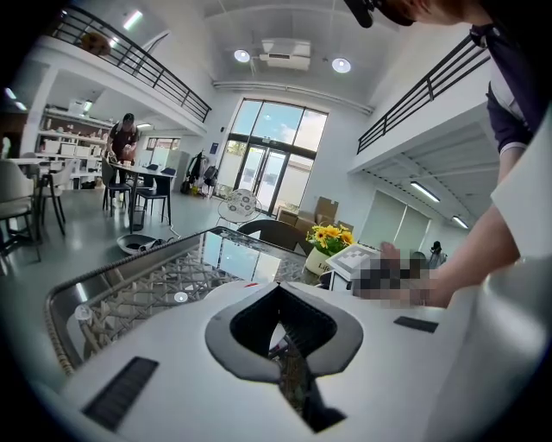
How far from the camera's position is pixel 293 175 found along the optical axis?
14.296 feet

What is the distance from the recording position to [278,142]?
4.210 meters

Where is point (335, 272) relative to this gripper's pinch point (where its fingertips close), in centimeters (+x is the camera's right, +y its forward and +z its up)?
(7.2, 5.2, -1.9)

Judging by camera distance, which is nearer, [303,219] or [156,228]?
[156,228]

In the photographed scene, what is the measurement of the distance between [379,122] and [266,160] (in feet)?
12.031

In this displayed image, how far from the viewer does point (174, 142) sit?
421.4 centimetres

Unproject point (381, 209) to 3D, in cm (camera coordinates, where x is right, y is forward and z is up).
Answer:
(366.2, 386.5, 36.7)

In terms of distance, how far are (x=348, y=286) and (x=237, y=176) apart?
4.976 m

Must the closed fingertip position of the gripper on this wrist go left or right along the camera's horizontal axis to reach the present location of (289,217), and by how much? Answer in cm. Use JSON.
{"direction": "right", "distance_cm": 29.3}

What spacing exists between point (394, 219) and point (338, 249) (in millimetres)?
5376

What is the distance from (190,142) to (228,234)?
5.845 m

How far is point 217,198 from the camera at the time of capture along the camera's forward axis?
4.604 meters

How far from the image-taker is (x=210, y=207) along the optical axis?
3292 mm

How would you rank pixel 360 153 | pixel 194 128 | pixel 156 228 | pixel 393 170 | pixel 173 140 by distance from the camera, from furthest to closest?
pixel 173 140, pixel 194 128, pixel 360 153, pixel 393 170, pixel 156 228

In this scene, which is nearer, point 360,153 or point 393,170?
point 393,170

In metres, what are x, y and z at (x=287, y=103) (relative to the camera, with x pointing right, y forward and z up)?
(0.370, 3.829, 4.286)

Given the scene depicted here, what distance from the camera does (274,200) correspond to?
4.587 m

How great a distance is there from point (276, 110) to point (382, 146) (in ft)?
12.829

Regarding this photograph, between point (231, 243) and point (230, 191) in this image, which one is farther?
point (230, 191)

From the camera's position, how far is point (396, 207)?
377.6cm

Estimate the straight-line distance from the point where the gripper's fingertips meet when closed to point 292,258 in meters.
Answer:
0.404

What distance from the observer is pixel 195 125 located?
353.1cm

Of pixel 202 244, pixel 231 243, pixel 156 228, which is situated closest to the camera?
pixel 202 244

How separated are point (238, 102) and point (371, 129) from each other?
4.673 metres

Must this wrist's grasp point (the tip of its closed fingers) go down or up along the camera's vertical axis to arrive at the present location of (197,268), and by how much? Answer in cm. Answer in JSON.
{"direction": "down", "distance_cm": 6.6}

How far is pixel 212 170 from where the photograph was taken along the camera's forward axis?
3.876 m

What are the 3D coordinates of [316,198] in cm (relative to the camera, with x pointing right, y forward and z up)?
(127.6, 408.8, 67.4)
